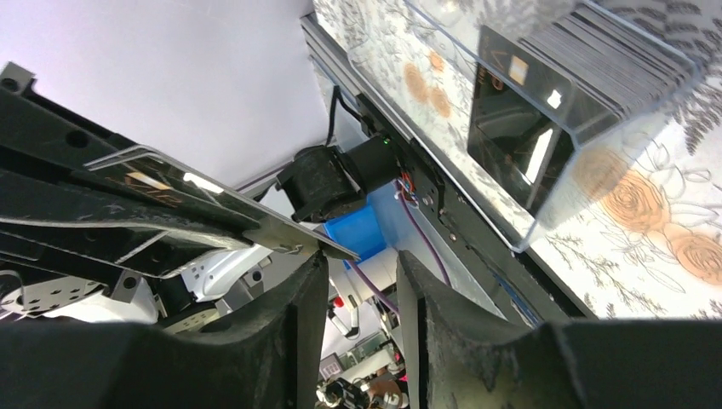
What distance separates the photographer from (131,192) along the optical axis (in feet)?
0.481

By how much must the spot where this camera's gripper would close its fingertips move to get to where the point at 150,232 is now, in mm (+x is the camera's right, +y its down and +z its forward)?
(-95, -8, 14)

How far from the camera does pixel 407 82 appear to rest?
367 millimetres

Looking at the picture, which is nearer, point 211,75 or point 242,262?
point 242,262

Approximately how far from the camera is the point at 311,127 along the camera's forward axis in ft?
2.625

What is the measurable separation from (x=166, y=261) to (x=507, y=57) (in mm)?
191

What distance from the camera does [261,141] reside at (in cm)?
75.8

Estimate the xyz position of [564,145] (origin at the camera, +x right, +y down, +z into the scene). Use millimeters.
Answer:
(86, -27, 157)

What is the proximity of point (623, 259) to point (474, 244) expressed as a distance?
0.193 m

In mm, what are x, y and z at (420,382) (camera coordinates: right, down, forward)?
(13, 39, 83)

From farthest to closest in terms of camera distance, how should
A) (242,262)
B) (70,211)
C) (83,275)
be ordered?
(242,262)
(83,275)
(70,211)

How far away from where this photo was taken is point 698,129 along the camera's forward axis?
0.146 metres

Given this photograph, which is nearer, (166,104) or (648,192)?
(648,192)

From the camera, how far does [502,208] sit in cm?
31.8

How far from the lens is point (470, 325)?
0.073 metres

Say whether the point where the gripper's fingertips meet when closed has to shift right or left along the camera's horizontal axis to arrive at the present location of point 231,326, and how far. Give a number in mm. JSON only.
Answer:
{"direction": "left", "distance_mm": 24}

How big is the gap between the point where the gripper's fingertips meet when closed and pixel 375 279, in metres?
0.706

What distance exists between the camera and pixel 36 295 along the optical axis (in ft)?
0.840

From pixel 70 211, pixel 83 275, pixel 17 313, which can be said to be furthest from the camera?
pixel 17 313

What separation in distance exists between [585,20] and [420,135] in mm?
250

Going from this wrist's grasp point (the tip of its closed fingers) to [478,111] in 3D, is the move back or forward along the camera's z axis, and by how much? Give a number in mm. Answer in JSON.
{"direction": "forward", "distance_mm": 50}

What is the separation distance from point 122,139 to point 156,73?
46.1 centimetres

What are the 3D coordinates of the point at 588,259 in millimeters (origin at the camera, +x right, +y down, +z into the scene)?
(151, 34, 247)

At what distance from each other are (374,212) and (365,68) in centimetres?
42.1

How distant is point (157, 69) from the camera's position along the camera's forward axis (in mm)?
559

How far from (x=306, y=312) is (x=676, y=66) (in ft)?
0.527

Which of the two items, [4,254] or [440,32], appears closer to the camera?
[4,254]
